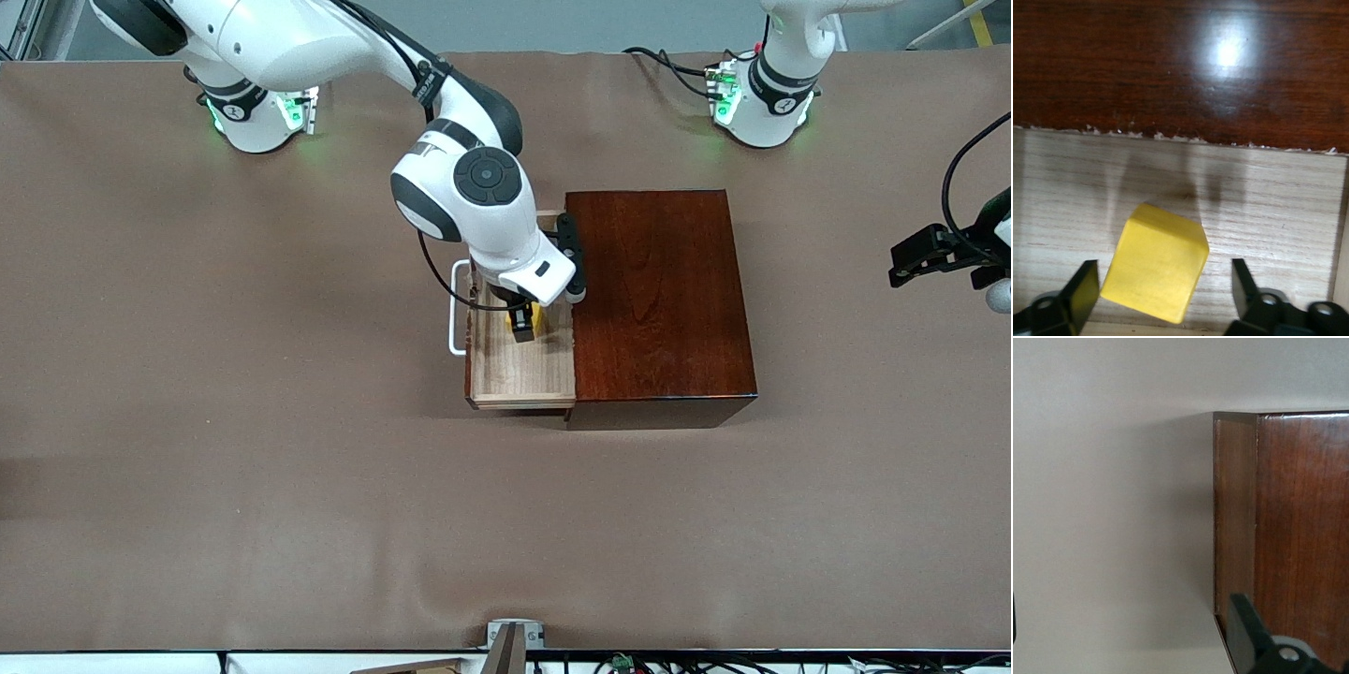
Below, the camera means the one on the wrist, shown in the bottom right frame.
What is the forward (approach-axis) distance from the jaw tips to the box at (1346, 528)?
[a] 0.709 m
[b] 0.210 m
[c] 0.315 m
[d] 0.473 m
b
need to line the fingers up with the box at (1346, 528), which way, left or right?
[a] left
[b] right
b
